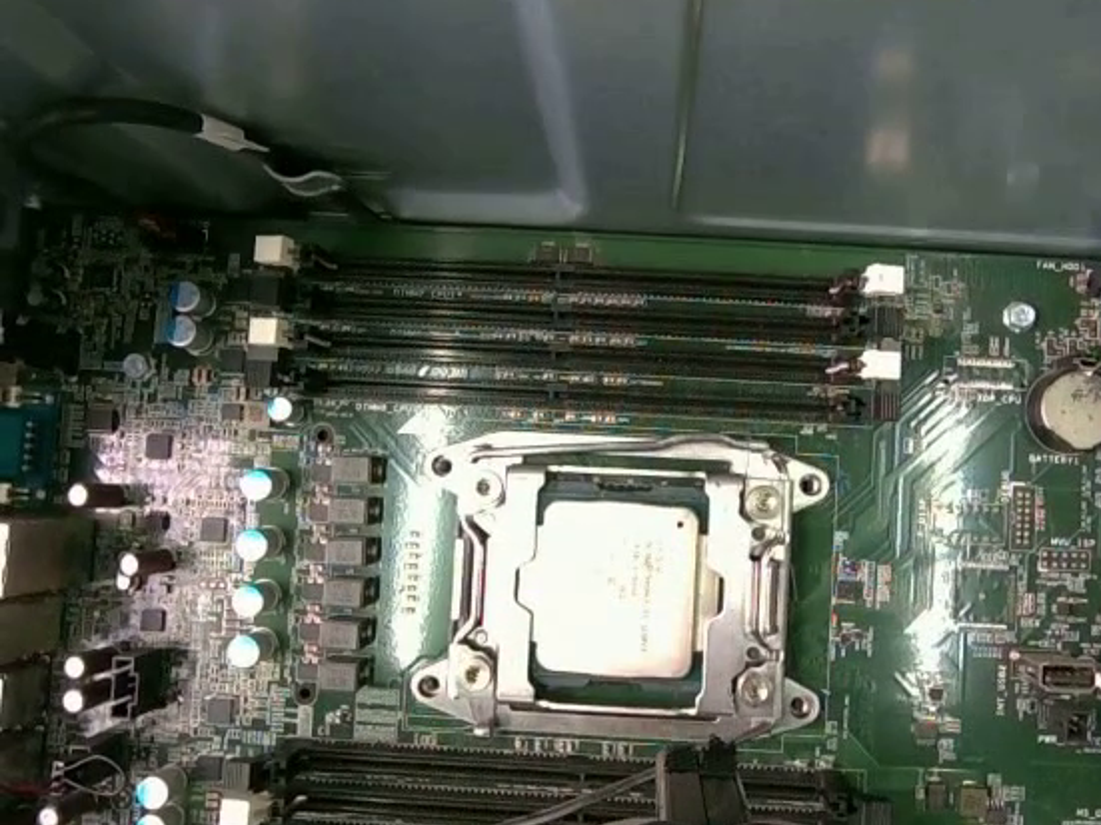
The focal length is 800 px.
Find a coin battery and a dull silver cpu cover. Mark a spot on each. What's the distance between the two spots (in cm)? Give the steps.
Coin battery: at (1078, 406), depth: about 19.7 cm
Dull silver cpu cover: at (770, 580), depth: about 19.4 cm
Difference in the image plane: about 8.9 cm
Depth difference = 19.7 - 19.4 = 0.3 cm
Straight-line distance = sqrt(difference in the image plane^2 + depth difference^2) = sqrt(8.9^2 + 0.3^2) = 8.9 cm
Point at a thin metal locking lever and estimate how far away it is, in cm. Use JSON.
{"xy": [530, 820], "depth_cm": 19.0}
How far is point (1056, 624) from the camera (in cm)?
20.0
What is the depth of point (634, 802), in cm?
19.3
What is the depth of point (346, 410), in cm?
20.5
